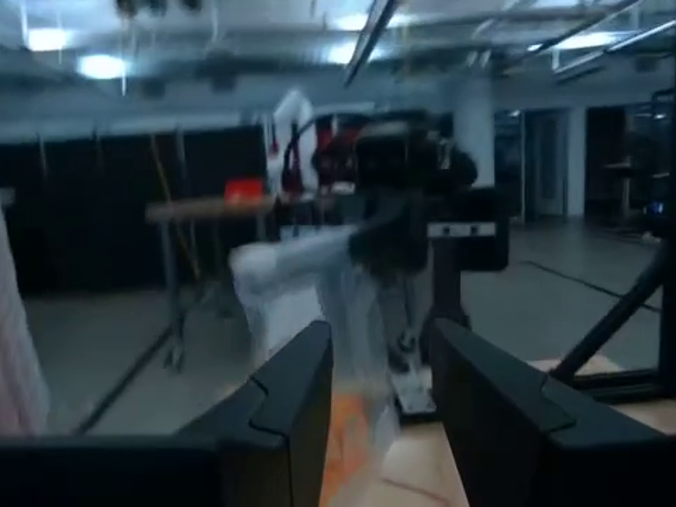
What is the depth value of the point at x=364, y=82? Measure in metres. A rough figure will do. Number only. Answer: 4.96
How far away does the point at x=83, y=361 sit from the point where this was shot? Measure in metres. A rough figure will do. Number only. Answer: 2.94
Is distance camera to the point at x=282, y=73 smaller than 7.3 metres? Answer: Yes.
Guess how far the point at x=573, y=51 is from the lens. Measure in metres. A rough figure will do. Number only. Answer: 5.01
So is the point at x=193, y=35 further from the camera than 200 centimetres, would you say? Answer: Yes.
